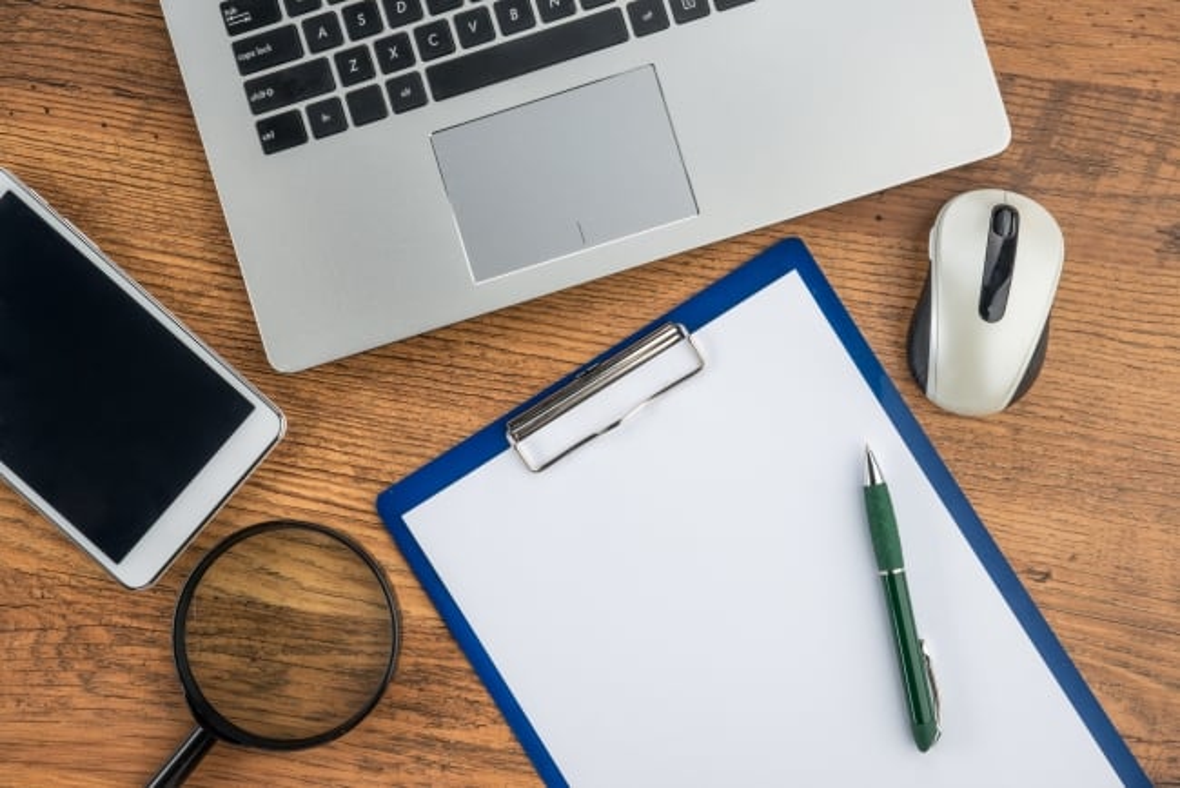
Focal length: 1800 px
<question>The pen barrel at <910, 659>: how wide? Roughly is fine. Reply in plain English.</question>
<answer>The pen barrel at <910, 659>: about 0.01 m.</answer>
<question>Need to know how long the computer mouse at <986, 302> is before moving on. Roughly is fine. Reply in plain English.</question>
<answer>About 0.10 m, I think.</answer>
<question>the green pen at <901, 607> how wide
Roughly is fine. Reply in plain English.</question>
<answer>0.01 m wide.</answer>
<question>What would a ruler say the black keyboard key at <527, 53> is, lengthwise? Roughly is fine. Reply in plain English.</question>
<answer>I make the black keyboard key at <527, 53> about 0.09 m.</answer>
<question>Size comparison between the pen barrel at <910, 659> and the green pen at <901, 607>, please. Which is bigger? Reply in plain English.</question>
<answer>The green pen is bigger.</answer>
